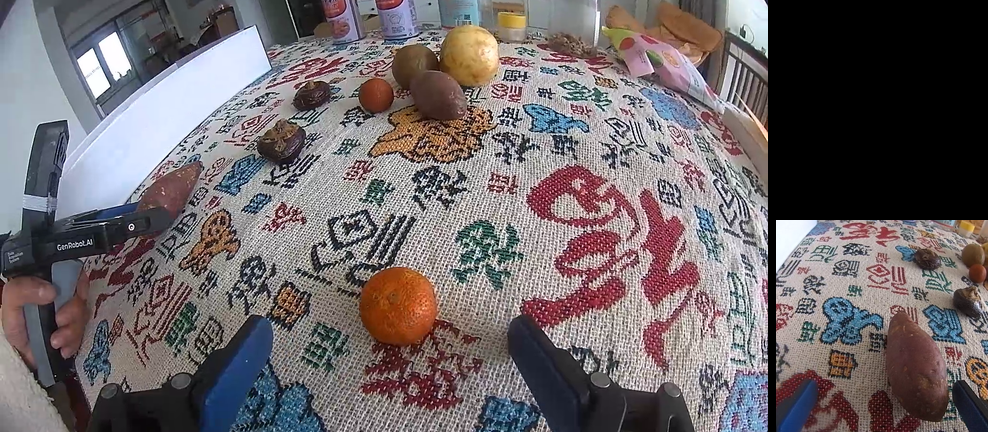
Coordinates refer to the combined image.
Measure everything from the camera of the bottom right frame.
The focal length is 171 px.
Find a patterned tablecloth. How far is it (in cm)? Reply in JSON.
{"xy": [858, 282], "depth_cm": 19.2}
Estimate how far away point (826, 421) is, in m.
0.100
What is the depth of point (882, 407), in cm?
11.3
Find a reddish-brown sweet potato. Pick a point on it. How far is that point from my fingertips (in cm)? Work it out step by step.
Where the fingertips would meet: pixel (883, 377), depth ≈ 13.1 cm
Reddish-brown sweet potato: pixel (914, 368), depth ≈ 9.6 cm
Forward = object depth - fingertip depth = 9.6 - 13.1 = -3.5 cm
Right of the fingertips ≈ 1.8 cm
Down from the fingertips ≈ -1.5 cm
Straight-line distance = sqrt(forward^2 + right^2 + down^2) = sqrt((-3.5)^2 + 1.8^2 + (-1.5)^2) = 4.2 cm
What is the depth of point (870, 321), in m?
0.159
